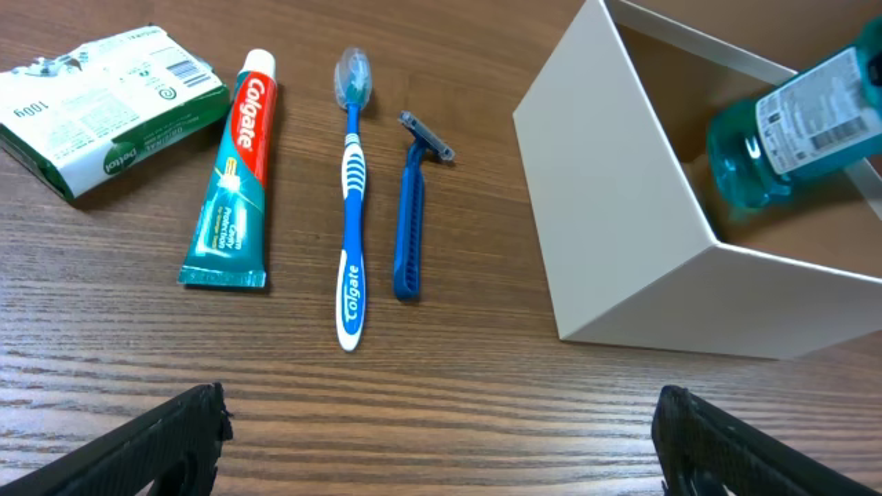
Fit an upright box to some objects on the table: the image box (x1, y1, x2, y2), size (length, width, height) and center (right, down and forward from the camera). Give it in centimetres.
1. toothpaste tube: [178, 50, 277, 288]; [13.5, 3.2, 2.1]; [-9.5, -4.4, 22.2] cm
2. blue toothbrush: [335, 47, 372, 351]; [18.1, 2.0, 2.3]; [-4.8, -3.6, 23.8] cm

